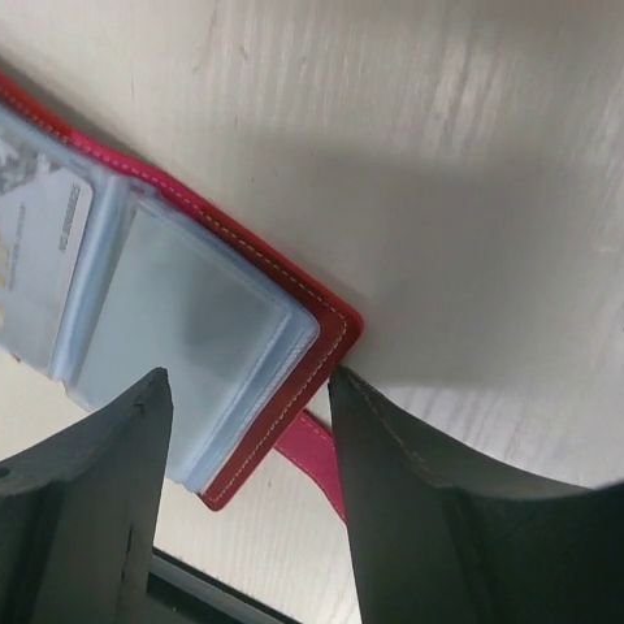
In this picture, the pale VIP card is left of the gripper or right?
=> Left.
How far must I push the gripper forward so the fingertips line up with the pale VIP card?
=> 5.1 centimetres.
